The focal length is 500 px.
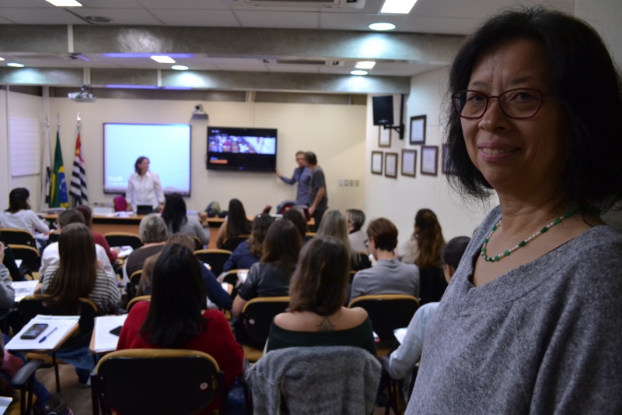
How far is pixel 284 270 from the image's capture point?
333 cm

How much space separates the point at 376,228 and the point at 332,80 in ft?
16.5

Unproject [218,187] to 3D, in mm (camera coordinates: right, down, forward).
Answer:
(-1974, -433, 10633)

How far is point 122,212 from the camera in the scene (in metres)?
7.89

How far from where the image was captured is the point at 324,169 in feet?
34.8

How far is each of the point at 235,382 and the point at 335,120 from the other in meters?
7.60

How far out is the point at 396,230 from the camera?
362 centimetres

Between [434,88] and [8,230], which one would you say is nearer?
[8,230]

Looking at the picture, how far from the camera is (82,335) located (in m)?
3.14

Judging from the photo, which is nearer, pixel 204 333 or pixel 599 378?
pixel 599 378

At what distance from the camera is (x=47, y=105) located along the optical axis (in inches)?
417

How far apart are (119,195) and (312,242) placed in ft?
30.0

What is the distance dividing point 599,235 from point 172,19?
15.5 ft

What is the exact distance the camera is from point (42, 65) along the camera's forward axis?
7898 mm

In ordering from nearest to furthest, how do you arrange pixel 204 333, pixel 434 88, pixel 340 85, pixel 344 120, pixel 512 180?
pixel 512 180
pixel 204 333
pixel 434 88
pixel 340 85
pixel 344 120

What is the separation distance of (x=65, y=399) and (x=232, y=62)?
504 cm

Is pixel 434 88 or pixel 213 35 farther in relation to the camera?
pixel 434 88

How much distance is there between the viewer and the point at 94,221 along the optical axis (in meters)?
7.53

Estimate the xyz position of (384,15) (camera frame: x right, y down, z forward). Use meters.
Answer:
(0.63, -1.65, 4.27)

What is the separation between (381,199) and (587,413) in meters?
8.33

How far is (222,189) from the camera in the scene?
10.6 metres

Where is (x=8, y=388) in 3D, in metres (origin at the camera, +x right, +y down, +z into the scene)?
(-1.33, 0.80, 2.19)

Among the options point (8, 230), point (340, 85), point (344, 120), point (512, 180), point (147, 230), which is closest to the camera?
point (512, 180)
